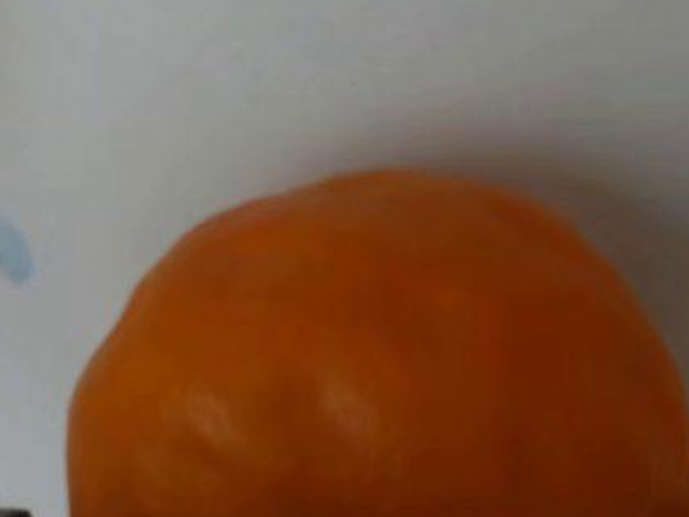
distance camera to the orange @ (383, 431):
0.086 metres
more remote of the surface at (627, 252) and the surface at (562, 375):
The surface at (627, 252)
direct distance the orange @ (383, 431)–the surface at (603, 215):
0.063 metres
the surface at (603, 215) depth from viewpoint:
0.136 metres
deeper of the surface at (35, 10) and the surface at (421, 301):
The surface at (35, 10)
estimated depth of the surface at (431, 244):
0.096 metres
